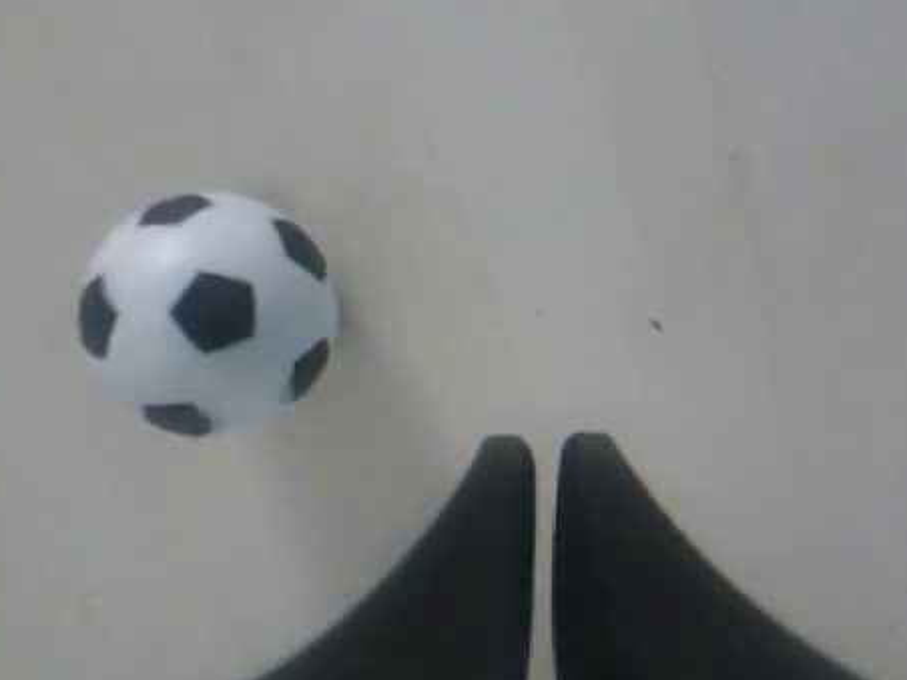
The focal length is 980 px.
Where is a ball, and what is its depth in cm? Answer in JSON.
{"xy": [205, 297], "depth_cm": 13.1}
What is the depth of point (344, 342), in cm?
16.5
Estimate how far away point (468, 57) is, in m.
0.141
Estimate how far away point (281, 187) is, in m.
0.158
